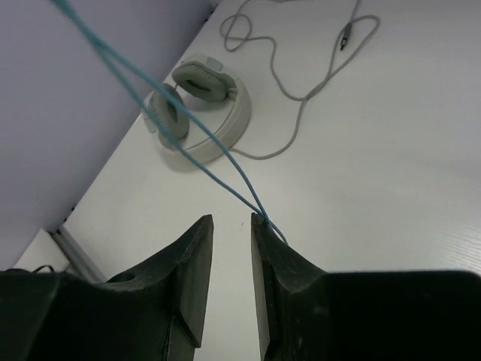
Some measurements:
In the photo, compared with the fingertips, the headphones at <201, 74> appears higher.
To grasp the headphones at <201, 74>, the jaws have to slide left.
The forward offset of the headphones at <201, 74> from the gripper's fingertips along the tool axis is 0.376 meters.
